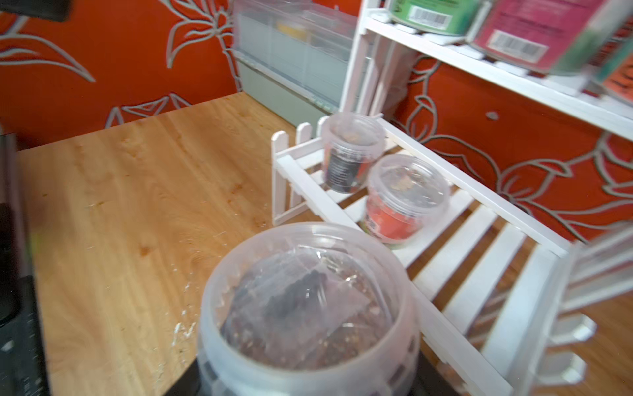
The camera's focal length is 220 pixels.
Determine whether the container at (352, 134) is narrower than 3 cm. no
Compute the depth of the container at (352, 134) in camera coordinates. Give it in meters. approximately 0.244 m
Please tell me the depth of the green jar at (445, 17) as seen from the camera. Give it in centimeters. approximately 19.0 cm
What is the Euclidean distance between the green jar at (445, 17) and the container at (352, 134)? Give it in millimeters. approximately 119 mm
